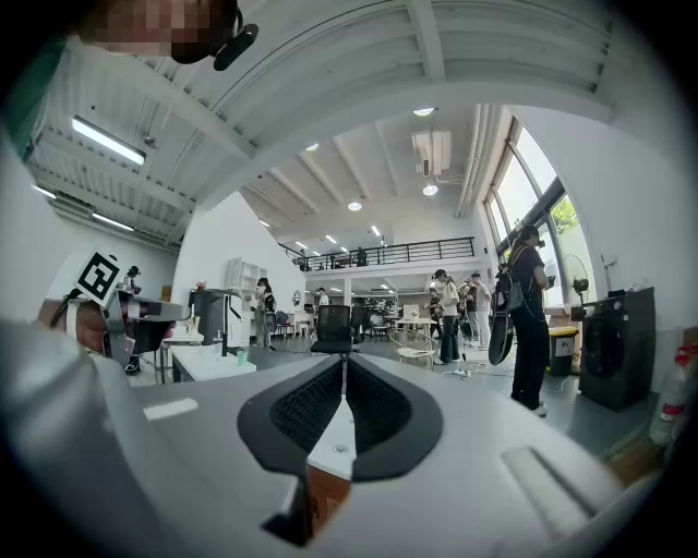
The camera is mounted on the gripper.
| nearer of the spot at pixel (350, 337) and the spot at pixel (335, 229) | the spot at pixel (350, 337) |
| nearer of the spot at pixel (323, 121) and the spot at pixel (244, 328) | the spot at pixel (323, 121) |
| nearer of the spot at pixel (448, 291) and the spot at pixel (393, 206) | the spot at pixel (448, 291) |
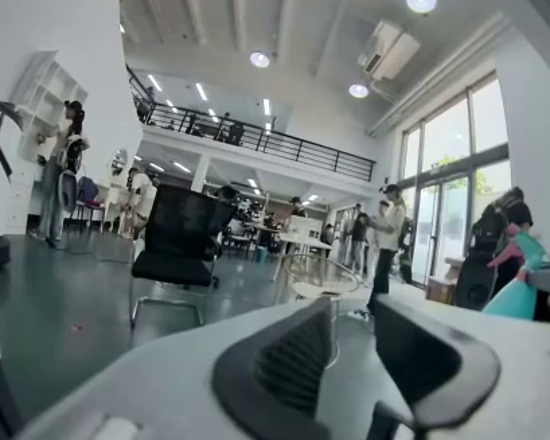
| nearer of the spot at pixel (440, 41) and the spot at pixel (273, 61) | the spot at pixel (440, 41) |
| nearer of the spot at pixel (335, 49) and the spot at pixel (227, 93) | the spot at pixel (335, 49) |
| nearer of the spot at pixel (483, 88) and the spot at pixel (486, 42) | the spot at pixel (486, 42) |
